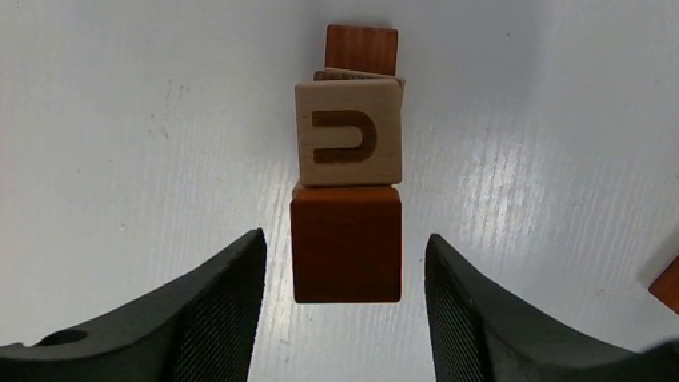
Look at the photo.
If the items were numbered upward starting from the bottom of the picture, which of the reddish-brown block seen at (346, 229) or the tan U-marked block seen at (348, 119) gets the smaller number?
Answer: The reddish-brown block
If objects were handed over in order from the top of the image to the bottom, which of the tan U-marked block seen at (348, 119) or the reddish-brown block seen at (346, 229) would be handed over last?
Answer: The reddish-brown block
